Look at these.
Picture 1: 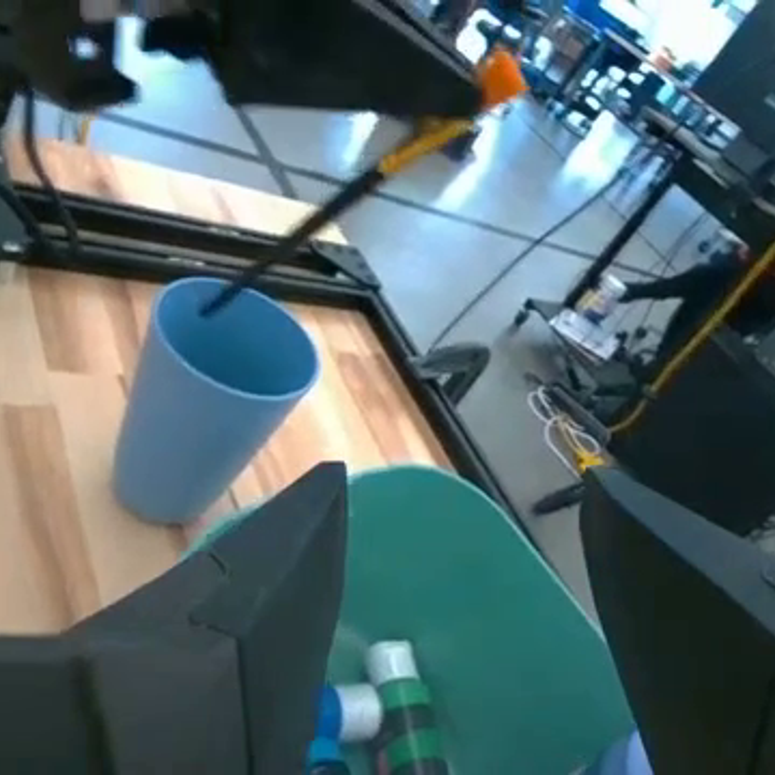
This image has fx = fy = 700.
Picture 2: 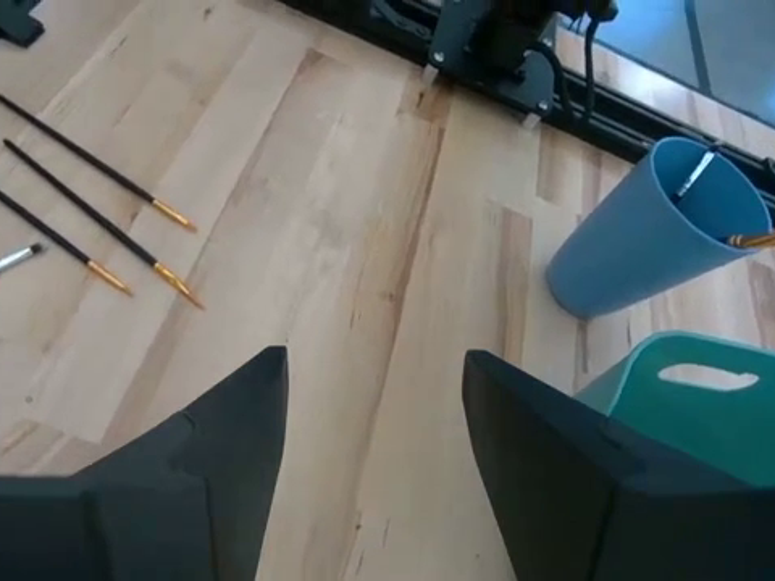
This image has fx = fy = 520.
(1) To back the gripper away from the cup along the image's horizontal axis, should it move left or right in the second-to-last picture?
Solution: right
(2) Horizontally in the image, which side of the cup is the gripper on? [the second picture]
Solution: left
